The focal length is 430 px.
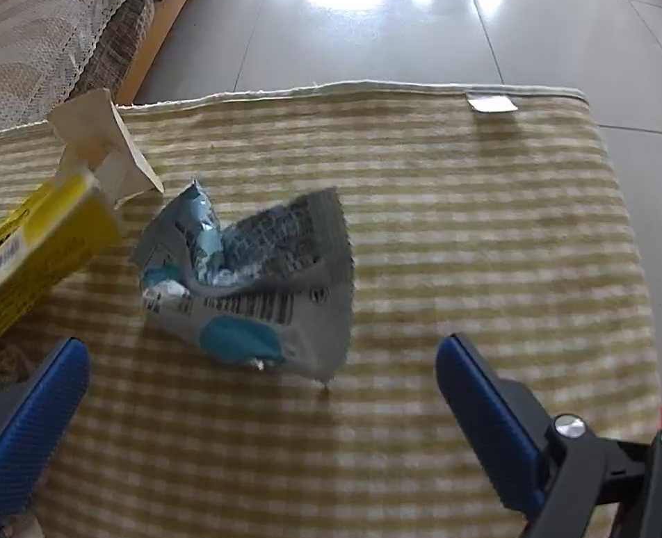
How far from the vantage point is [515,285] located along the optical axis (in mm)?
167

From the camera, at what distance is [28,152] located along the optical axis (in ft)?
0.767

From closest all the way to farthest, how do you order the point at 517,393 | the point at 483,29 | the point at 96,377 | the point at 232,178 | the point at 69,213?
the point at 517,393 < the point at 69,213 < the point at 96,377 < the point at 232,178 < the point at 483,29

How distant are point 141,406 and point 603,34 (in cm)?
127.5

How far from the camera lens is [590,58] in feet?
2.695

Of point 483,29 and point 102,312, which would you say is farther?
point 483,29

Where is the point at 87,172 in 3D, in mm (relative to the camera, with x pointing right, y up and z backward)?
(-92, 35, -141)

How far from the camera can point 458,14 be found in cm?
91.8

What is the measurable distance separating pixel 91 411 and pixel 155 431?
1.31 inches

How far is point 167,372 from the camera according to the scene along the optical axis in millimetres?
167

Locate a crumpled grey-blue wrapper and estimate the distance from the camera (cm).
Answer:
[252, 281], 14.7 cm

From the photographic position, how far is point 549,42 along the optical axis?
85.5 centimetres

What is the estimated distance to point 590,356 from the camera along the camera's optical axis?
0.493 ft

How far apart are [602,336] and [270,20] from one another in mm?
1097

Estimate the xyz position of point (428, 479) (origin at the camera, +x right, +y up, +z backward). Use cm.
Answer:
(3.8, -7.8, -14.2)

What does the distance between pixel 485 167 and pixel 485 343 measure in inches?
3.30

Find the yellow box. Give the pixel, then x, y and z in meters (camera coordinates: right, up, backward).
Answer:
(23,274), at (-0.116, -0.005, -0.133)

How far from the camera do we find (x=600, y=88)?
779mm

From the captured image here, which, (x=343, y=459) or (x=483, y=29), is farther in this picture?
(x=483, y=29)
